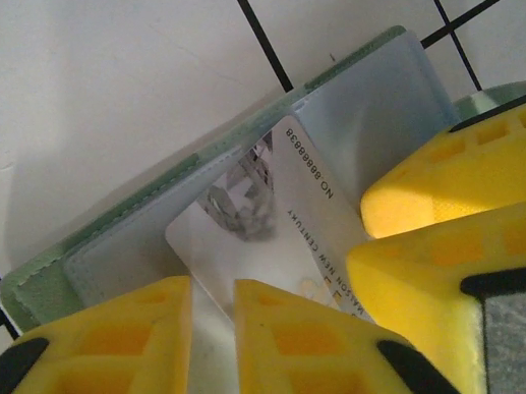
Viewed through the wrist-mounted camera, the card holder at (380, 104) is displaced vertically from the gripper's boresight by 24 millimetres up.
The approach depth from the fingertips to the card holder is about 66 millimetres.
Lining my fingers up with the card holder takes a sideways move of 60 millimetres right.
